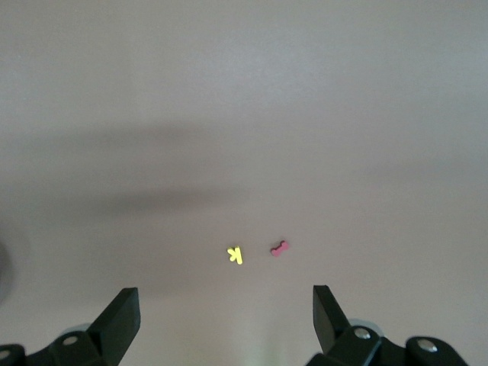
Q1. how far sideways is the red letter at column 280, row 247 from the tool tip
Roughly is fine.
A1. right by 8cm

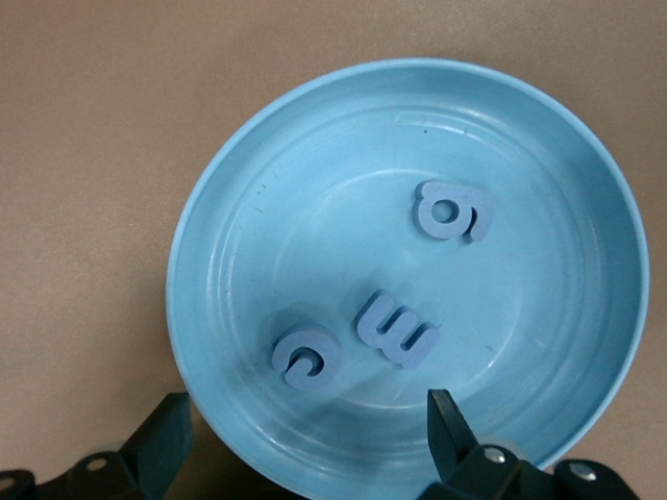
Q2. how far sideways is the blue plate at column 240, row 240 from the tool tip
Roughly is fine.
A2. left by 3cm

